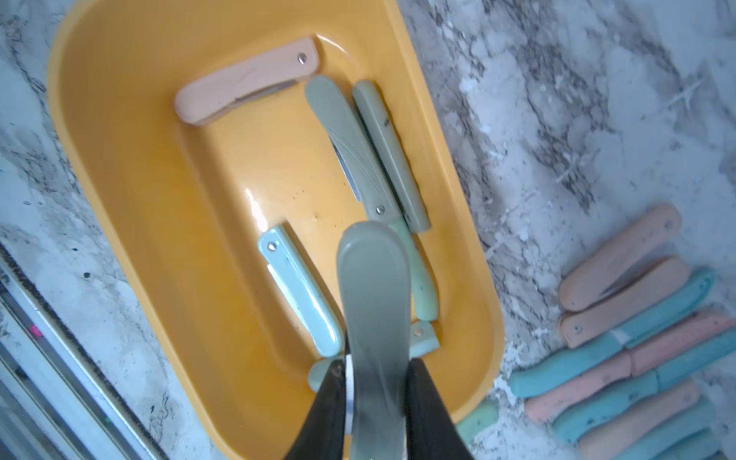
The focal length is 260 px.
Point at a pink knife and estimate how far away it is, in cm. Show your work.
Position in the image: (246, 79)
Edges: (176, 112), (317, 50)
Apparent size = √((317 - 176)² + (112 - 50)²) = 154 px
Physical size ≈ 9.9 cm
Depth = focal length · physical size / apparent size = 260 · 9.9 / 154 = 16.7 cm
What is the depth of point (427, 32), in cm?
17.7
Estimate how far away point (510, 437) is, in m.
0.214
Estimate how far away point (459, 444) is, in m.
0.060
